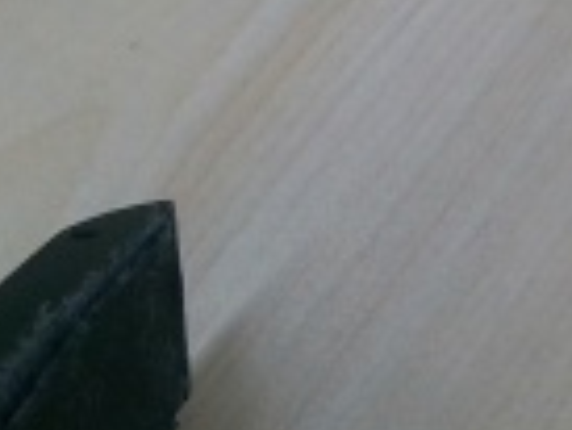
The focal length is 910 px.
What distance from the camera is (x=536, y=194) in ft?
0.369

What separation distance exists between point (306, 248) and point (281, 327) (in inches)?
0.42

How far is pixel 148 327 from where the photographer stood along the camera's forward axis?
8.5 centimetres

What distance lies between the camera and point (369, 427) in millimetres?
103

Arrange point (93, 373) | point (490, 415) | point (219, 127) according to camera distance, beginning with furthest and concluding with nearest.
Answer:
1. point (219, 127)
2. point (490, 415)
3. point (93, 373)

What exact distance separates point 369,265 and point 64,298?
4.6 cm

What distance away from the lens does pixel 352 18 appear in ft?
0.428

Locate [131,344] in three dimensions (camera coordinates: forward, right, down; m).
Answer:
(0.083, -0.013, 0.011)

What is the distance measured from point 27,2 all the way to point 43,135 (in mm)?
24

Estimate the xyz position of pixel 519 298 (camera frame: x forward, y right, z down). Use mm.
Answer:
(107, 28, 10)

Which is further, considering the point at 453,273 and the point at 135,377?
the point at 453,273

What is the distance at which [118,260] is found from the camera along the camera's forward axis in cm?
8.1

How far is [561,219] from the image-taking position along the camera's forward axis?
111 millimetres

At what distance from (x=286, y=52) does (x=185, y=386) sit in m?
0.049

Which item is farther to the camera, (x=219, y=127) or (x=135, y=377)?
(x=219, y=127)

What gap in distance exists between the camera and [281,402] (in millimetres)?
106

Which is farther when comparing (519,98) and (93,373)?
(519,98)

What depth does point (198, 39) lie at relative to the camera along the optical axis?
0.133 m

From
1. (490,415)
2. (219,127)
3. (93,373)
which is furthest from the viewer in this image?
(219,127)

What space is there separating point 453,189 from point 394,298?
1.7cm

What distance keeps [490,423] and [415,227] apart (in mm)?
26

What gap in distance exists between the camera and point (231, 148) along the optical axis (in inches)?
4.86

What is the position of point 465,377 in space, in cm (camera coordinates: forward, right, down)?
(10.4, 2.1, 1.9)
